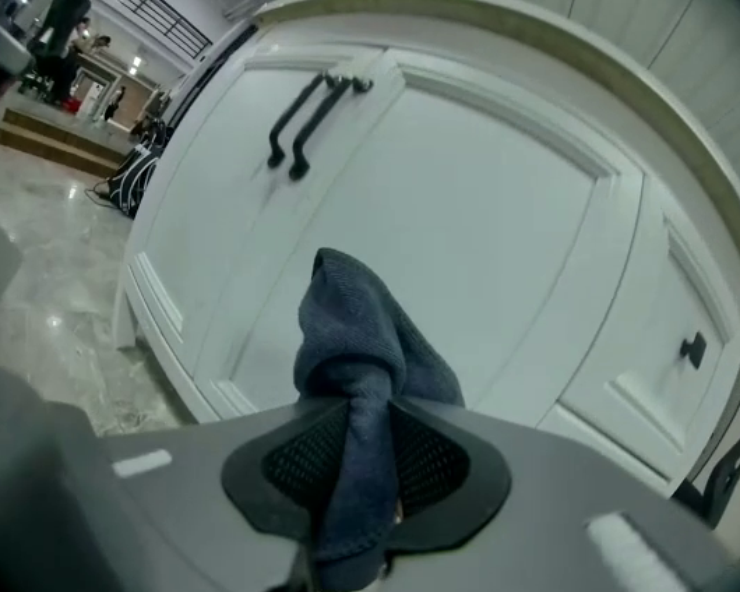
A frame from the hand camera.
* **distance from camera to the point at [425, 240]:** 138 mm
* **camera-nearest of the point at [546, 427] and the black handles seen at [321, 115]:** the point at [546, 427]
* **proximity winner the white locker door seen at [506, 233] vs the point at [420, 474]:** the point at [420, 474]
